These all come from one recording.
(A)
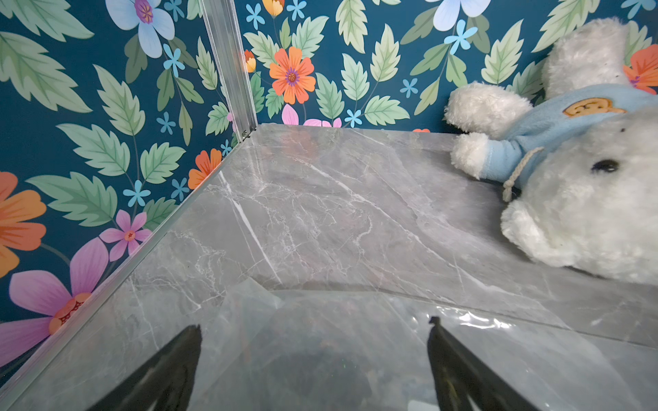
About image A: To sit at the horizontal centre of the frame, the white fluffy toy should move left.
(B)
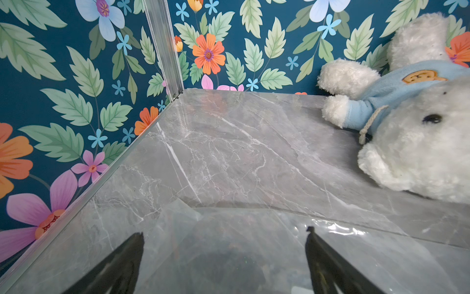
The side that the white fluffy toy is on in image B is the right.
